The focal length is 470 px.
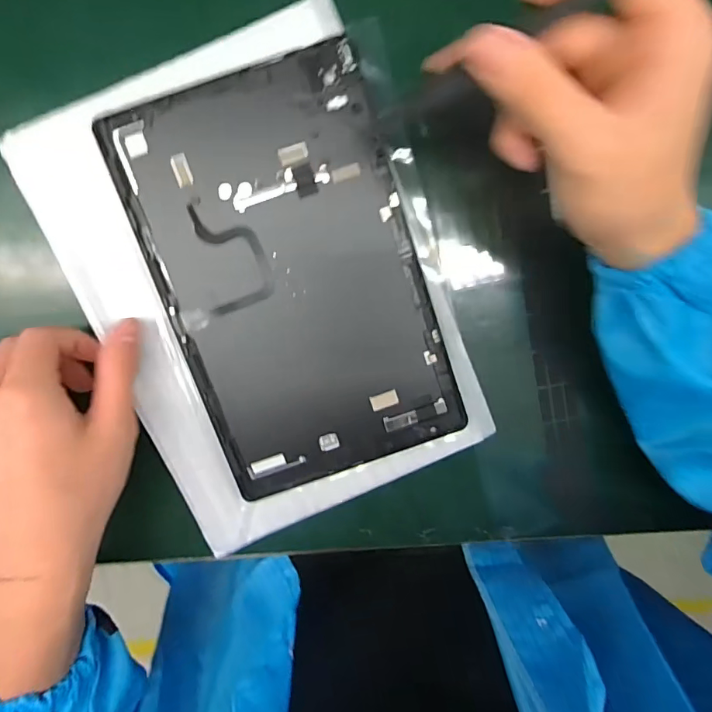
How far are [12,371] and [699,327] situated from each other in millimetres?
325

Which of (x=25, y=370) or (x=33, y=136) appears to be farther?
(x=33, y=136)

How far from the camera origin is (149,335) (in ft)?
0.94

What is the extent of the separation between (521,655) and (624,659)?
51mm

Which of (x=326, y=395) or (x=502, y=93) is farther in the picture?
(x=326, y=395)

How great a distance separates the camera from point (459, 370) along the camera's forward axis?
30.5cm

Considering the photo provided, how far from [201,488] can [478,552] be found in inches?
7.55

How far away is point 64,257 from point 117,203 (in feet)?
0.15

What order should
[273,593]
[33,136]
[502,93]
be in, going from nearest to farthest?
[502,93], [33,136], [273,593]

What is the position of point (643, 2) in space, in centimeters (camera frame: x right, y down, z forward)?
(10.3, -12.6, 16.9)

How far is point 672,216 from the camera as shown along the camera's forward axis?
8.08 inches

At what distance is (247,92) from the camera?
268 mm

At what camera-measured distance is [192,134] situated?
27.0 centimetres

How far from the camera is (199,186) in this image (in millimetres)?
276

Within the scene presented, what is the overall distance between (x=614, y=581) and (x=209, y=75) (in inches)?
14.95

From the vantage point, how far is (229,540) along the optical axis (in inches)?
12.22

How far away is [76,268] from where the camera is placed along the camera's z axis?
274 millimetres

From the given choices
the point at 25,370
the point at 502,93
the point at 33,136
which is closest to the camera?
the point at 502,93

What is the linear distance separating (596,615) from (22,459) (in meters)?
0.31

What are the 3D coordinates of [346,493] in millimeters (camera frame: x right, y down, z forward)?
(-6, 91, 312)

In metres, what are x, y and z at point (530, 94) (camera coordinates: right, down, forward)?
(0.067, -0.100, 0.181)

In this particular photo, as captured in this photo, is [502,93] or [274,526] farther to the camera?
[274,526]

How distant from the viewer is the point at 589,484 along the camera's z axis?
1.059 ft
